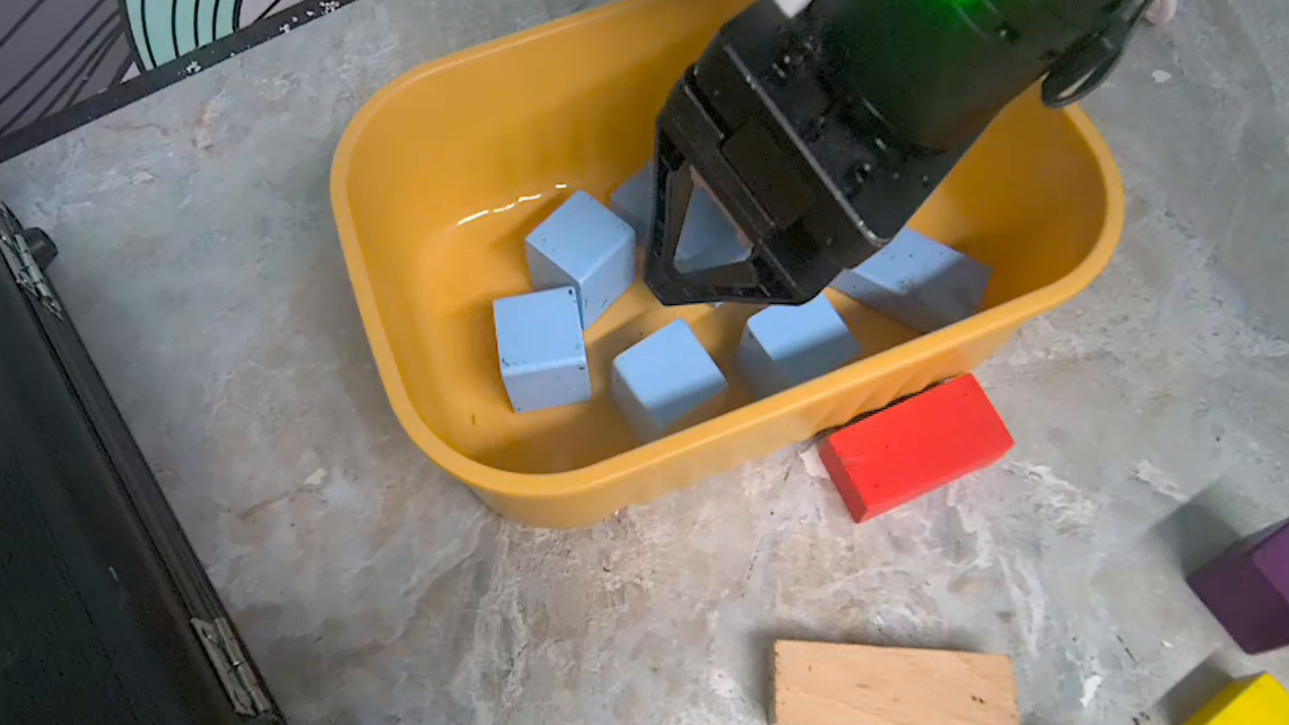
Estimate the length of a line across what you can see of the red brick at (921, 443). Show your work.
True size ≈ 6.4 cm
Endpoints: (833, 484), (995, 410)
Size in pixels = √((995 - 833)² + (484 - 410)²) = 178 px
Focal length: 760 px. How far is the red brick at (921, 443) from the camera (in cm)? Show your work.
Distance from the camera = focal length · true size / size in pixels = 760 · 6.4 / 178 = 27.3 cm
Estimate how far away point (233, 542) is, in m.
0.28
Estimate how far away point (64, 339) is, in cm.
27.0
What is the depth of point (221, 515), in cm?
28.2
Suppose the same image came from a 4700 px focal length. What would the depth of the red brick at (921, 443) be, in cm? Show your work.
Distance from the camera = focal length · true size / size in pixels = 4700 · 6.4 / 178 = 169.0 cm
